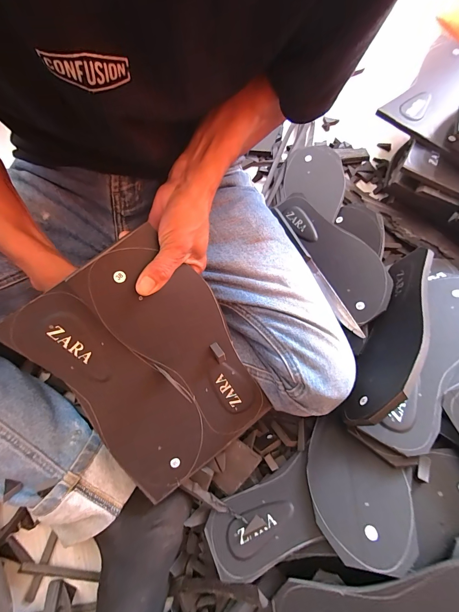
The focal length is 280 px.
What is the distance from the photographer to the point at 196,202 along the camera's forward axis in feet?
0.889

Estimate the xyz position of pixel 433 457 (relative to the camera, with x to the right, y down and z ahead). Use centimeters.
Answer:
(23.1, 17.2, 32.1)

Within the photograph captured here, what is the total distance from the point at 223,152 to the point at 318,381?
0.255 meters

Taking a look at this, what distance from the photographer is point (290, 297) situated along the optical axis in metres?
0.338

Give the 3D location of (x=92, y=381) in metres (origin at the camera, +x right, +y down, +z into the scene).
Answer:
(-0.138, 0.076, 0.287)

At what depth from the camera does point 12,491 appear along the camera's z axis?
308 mm

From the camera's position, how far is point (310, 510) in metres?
0.313

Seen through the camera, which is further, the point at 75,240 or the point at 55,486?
the point at 75,240

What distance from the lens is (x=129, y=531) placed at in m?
0.317

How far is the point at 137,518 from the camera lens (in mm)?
324

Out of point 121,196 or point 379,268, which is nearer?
point 121,196

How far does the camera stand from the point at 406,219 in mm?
498

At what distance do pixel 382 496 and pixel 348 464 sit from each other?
0.136 ft

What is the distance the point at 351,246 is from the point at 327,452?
0.942 ft

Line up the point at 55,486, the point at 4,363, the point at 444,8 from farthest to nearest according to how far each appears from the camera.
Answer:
1. the point at 444,8
2. the point at 4,363
3. the point at 55,486

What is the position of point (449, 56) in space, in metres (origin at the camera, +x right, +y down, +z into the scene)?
(0.406, -0.461, 0.524)

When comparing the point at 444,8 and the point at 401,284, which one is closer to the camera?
the point at 401,284

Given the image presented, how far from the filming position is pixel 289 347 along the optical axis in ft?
1.032

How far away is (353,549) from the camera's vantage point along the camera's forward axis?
274 mm

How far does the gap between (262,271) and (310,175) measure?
26.5 cm

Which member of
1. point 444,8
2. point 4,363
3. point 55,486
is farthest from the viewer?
point 444,8

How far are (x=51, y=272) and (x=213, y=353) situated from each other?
186 millimetres

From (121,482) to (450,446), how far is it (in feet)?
1.245
